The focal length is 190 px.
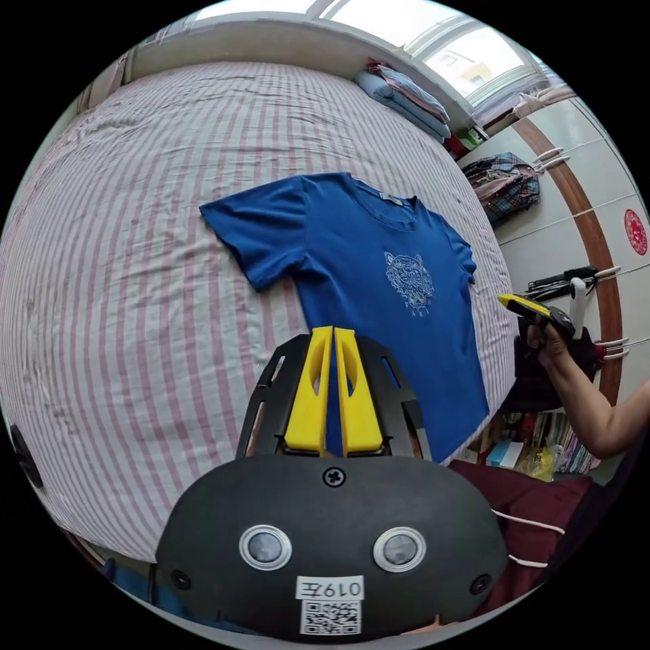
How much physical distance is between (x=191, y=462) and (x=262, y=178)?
525 mm

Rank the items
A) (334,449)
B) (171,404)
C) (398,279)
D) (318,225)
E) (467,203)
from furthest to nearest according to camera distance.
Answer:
(467,203) → (398,279) → (318,225) → (334,449) → (171,404)

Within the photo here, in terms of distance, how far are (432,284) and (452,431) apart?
15.68 inches

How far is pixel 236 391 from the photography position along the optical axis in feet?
0.81

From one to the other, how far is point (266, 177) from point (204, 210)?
0.501 ft

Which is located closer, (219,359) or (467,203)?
(219,359)

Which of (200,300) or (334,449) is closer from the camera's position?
(200,300)

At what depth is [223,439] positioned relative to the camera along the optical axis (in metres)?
0.23

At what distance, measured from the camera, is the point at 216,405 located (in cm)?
23.0

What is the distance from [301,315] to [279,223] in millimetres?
167

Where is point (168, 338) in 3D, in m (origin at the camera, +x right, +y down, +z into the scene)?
(-0.226, 0.013, 0.213)

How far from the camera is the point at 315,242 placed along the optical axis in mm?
315

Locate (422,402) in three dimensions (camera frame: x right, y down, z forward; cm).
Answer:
(21.1, 16.3, 37.6)

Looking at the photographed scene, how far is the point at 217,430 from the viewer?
0.23 metres

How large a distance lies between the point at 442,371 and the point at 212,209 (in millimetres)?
596

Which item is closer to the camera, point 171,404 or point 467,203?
point 171,404

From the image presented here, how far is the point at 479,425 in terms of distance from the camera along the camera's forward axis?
1.509ft

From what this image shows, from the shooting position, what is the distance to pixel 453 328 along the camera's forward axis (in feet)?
1.48

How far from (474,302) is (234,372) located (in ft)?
2.38

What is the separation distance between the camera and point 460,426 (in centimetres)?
41.9

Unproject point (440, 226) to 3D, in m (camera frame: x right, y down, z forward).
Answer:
(0.369, -0.336, 0.508)

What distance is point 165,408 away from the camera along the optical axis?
0.644 feet

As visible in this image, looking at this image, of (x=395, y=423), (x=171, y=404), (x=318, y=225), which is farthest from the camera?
(x=318, y=225)
